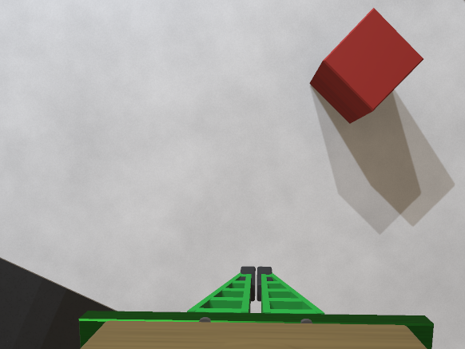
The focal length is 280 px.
Q1. How much must you move, and which ways, to put your fingers on the block, in centimeters?
A1. right 5.8 cm, then up 11.5 cm, then forward 0.1 cm

Q2. hey which is nearer the gripper tips, the surface at (175,257) or the surface at (121,54)?
A2. the surface at (175,257)

Q3. How far in front of the end effector tip, along its axis, is the surface at (105,129), in centimeters?
A3. 3.8 cm

Q4. gripper has to go right for the surface at (105,129)?
A4. nope

